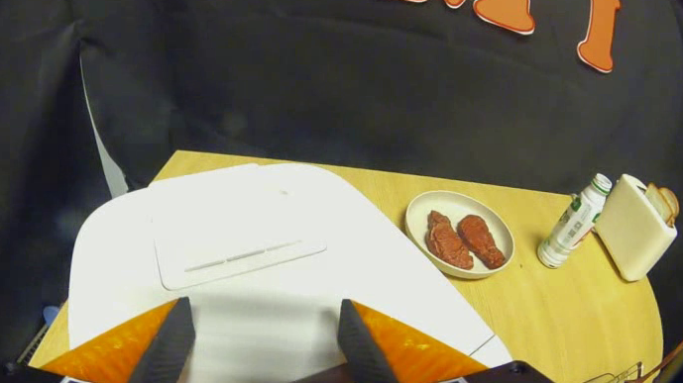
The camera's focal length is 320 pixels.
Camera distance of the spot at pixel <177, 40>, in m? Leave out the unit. 0.515
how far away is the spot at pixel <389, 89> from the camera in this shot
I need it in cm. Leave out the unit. 59.2
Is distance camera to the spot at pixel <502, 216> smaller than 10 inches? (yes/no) No
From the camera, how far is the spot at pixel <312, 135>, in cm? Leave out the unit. 66.4
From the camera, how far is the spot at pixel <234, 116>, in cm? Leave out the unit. 63.4
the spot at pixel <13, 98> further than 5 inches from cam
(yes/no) Yes
